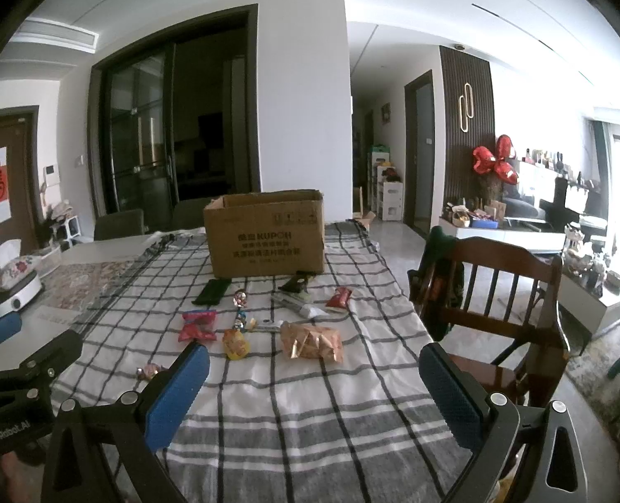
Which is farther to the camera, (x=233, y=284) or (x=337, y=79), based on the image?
(x=337, y=79)

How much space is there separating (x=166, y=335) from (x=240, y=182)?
1.574 m

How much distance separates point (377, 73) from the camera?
3.089m

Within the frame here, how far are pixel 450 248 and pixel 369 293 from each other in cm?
25.3

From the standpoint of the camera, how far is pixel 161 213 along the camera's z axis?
178.7cm

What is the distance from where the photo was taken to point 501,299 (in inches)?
62.61

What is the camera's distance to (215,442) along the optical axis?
180 millimetres

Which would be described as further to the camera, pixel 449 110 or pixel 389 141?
pixel 389 141

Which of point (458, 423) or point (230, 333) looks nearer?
point (458, 423)

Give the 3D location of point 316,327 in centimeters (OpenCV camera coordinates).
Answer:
(0.8, 9.4, 30.5)

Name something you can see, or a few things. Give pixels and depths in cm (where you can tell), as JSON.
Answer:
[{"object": "yellow packet", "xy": [235, 343], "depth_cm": 30.1}, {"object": "wrapped candy", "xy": [149, 371]}, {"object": "white round appliance", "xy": [15, 295]}, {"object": "tan crinkled bag", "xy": [313, 340], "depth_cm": 28.2}, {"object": "open cardboard box", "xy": [267, 239], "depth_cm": 48.2}, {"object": "dark green packet", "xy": [211, 291], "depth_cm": 44.5}]

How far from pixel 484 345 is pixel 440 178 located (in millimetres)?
1810

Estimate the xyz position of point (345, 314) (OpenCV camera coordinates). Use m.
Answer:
(0.054, 0.095, 0.376)

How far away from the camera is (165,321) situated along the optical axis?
369 millimetres

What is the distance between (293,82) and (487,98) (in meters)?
2.162

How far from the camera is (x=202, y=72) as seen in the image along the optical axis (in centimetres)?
144.9

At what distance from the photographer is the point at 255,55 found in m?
1.280

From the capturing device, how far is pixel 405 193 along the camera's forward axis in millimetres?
3509
